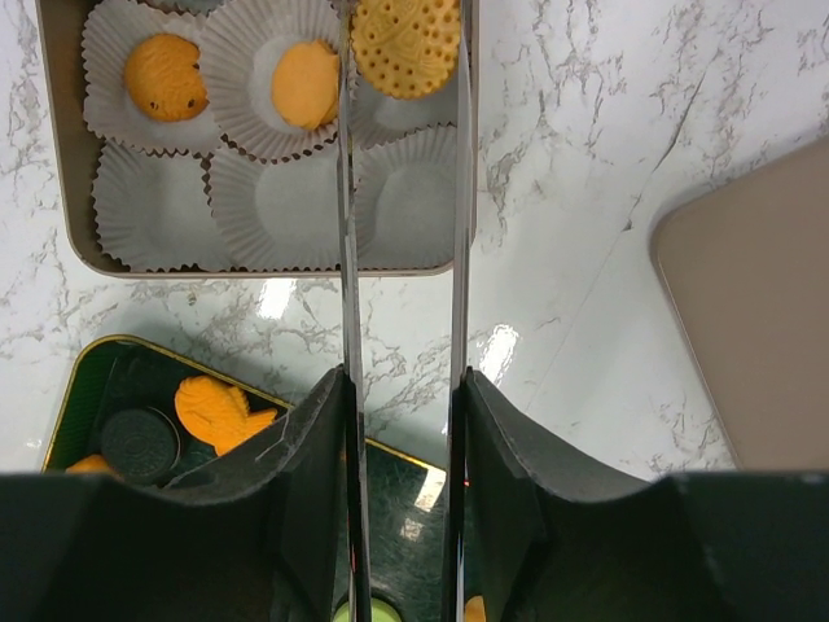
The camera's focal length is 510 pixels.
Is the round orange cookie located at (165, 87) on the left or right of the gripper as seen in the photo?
Relative to the end effector, the round orange cookie located at (165, 87) falls on the left.

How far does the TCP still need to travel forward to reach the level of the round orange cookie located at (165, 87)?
Looking down the gripper's axis, the fingertips are behind the round orange cookie located at (165, 87) by 173 mm.

